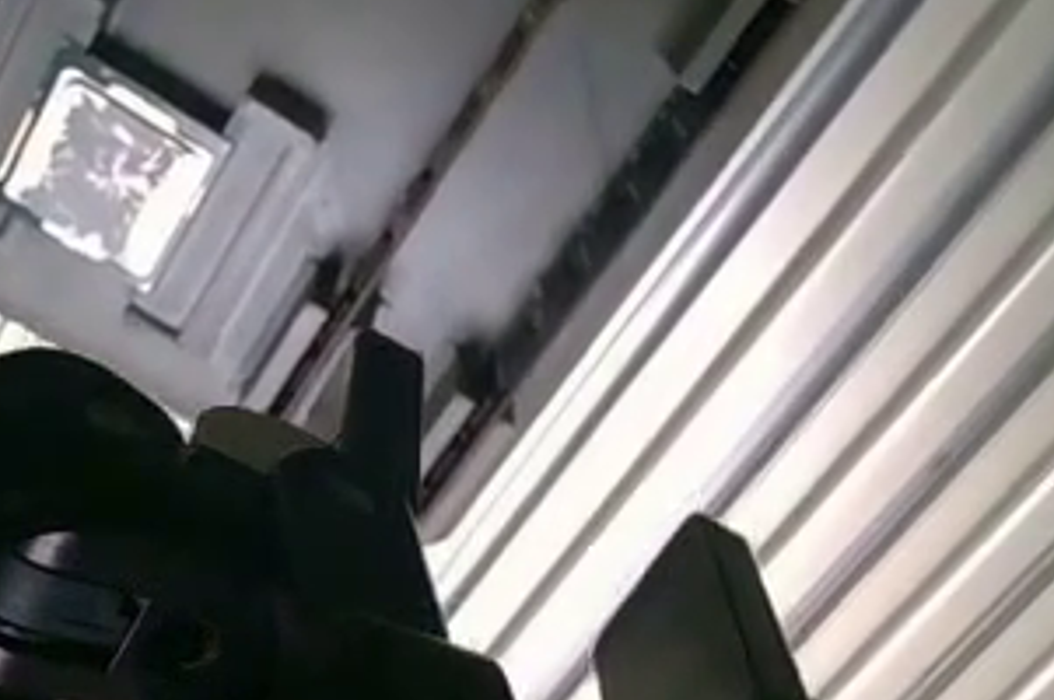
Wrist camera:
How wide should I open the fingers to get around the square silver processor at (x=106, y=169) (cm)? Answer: 3.5 cm
